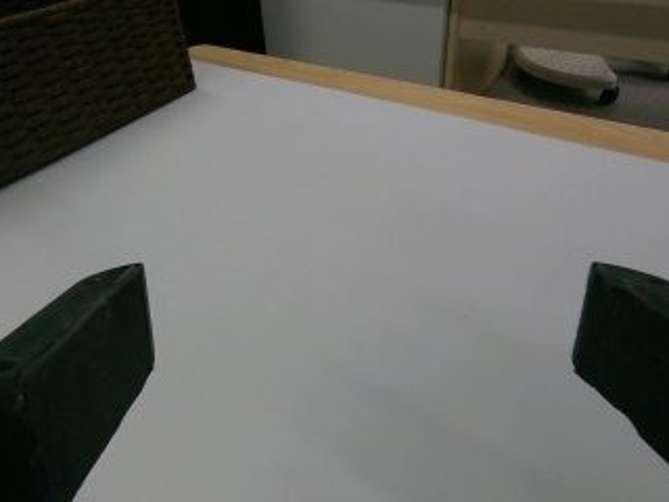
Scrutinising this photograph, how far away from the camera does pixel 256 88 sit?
523 millimetres

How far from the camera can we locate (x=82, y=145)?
0.446 meters

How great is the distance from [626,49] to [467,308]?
125.3 centimetres

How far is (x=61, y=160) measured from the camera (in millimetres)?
435

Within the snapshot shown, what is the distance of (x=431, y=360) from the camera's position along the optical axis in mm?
242

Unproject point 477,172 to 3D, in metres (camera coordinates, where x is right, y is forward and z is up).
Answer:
(0.115, 0.368, 0.063)

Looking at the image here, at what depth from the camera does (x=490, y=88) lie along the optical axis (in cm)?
181.1

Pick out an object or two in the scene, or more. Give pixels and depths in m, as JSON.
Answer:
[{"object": "basket", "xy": [13, 103], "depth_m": 0.384}]

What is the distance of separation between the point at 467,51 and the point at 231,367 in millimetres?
1557

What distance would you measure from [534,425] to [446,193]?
0.608ft

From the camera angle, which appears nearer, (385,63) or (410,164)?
(410,164)

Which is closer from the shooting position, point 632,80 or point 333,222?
point 333,222

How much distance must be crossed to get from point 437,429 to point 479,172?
0.732 feet

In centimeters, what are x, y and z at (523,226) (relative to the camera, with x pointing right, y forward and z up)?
(12.9, 31.5, 1.6)

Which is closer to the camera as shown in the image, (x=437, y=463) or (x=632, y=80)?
(x=437, y=463)

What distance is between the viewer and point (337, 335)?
25.8cm

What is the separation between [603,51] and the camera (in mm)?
1207

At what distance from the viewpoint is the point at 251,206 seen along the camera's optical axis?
0.355 m
